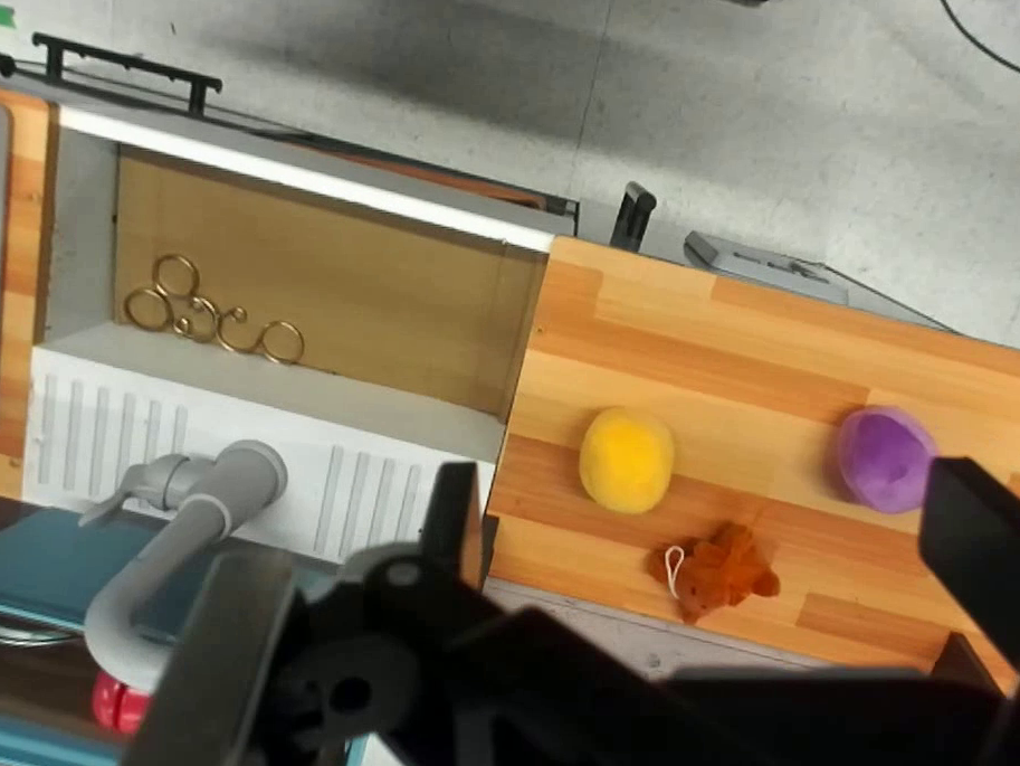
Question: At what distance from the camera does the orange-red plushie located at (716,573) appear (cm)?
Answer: 54.0

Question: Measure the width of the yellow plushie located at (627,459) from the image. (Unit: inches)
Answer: 2.4

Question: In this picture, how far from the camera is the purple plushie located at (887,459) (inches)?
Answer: 19.3

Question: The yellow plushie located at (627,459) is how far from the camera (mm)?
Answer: 510

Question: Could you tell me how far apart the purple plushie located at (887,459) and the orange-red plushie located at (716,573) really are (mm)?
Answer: 131

